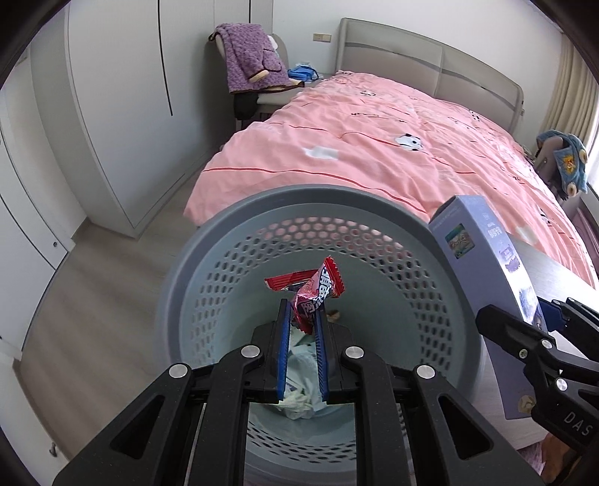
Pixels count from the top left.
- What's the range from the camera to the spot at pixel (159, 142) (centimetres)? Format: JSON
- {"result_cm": 94.2}
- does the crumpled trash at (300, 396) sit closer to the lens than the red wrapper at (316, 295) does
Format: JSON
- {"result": false}
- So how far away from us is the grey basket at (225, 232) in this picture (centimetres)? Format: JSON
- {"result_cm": 19.8}
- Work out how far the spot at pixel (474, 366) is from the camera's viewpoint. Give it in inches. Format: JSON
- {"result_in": 5.0}
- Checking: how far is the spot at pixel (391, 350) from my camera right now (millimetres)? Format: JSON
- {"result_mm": 278}
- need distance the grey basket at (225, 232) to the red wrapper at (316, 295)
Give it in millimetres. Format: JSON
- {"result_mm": 122}
